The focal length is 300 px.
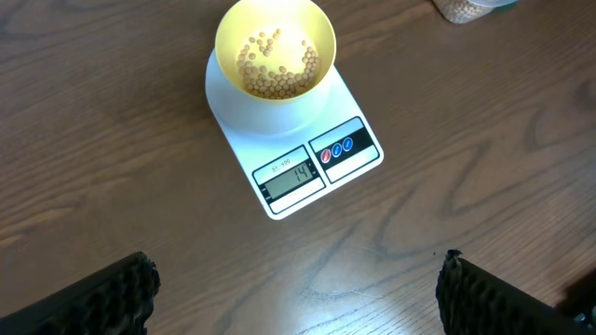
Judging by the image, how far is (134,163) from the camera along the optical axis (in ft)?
1.17

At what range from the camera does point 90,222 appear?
0.34m

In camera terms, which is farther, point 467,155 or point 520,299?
point 467,155

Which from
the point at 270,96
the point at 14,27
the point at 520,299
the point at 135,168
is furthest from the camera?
the point at 14,27

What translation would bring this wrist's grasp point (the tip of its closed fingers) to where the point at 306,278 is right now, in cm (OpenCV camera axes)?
(0.8, 9.2, 24.7)

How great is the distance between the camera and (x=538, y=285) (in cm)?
34.6

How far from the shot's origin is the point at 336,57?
385 millimetres

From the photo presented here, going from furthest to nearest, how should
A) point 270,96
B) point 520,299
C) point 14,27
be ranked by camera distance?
point 14,27 > point 270,96 > point 520,299

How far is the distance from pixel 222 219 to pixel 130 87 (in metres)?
0.20

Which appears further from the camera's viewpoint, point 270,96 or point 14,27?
point 14,27

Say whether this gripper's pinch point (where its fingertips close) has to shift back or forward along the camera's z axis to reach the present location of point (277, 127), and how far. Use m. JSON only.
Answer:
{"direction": "forward", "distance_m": 0.236}

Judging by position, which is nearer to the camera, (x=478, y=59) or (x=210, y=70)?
(x=210, y=70)

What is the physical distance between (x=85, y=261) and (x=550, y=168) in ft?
1.84

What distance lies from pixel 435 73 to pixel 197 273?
0.38 meters

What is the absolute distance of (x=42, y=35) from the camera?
14.96 inches

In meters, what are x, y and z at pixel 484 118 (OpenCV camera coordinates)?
(0.232, -0.062, 0.378)

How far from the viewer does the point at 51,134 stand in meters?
0.36

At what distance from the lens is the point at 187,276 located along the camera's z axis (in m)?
0.34

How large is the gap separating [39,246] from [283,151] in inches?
11.69

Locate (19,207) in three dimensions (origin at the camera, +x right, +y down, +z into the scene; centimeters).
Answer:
(-32.5, 4.6, 34.5)

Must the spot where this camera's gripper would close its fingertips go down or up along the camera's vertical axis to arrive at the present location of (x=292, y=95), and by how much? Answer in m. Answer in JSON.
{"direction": "up", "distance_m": 0.112}

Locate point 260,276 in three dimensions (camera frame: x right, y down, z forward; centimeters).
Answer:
(-4.5, 12.3, 34.1)

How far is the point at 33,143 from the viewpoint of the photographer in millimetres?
358

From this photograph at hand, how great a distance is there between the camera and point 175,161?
1.178 ft

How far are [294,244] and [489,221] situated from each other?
233 mm

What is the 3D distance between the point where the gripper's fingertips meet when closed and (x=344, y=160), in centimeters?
26.1

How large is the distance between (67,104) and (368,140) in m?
0.37
